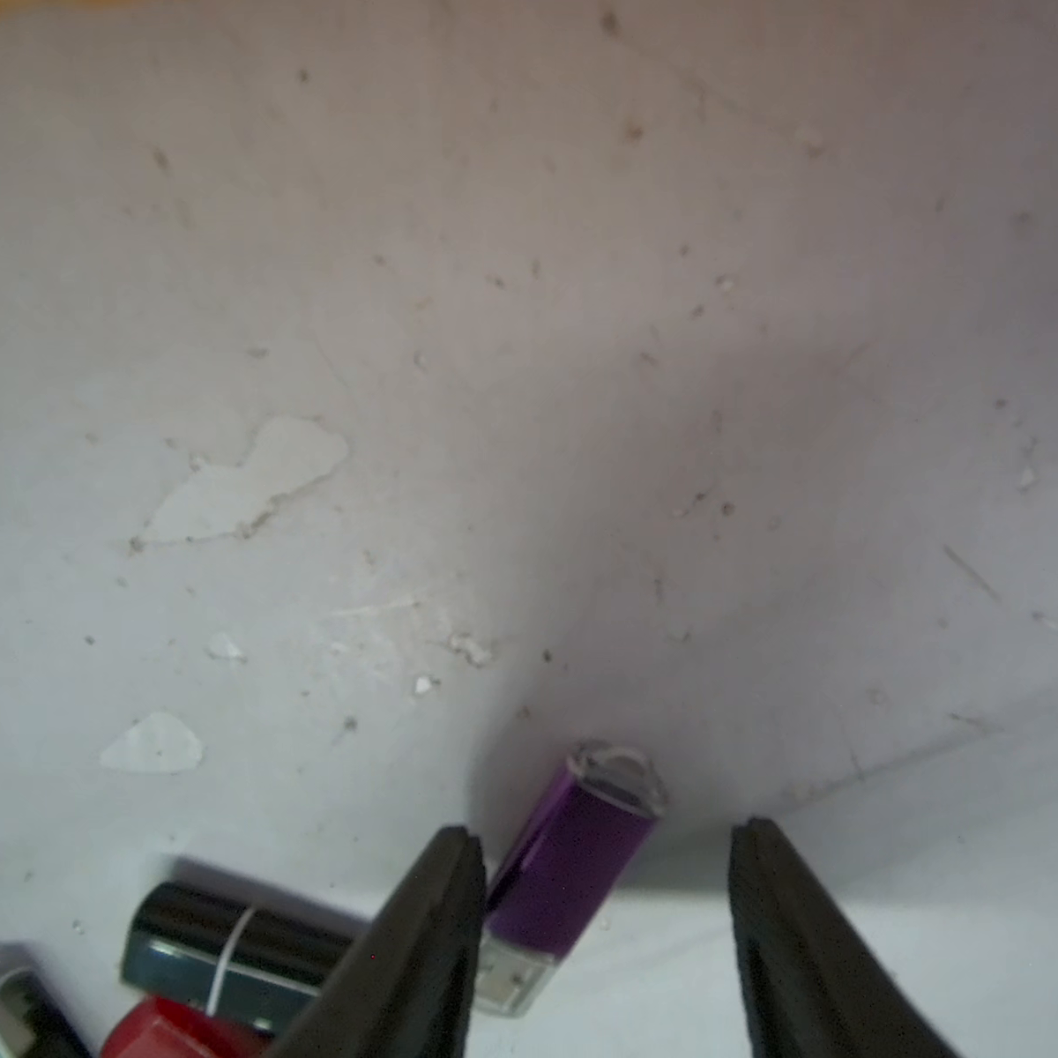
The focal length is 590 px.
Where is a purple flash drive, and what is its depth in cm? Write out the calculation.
Position in the image: (602, 806)
Endpoints: (512, 848), (599, 906)
Apparent size = sqrt((599 - 512)^2 + (906 - 848)^2) = 105 px
True size ≈ 1.7 cm
Distance = focal length * true size / apparent size = 590 * 1.7 / 105 = 9.6 cm
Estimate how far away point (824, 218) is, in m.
0.078
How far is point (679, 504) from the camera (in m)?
0.088
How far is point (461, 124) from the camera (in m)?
0.076
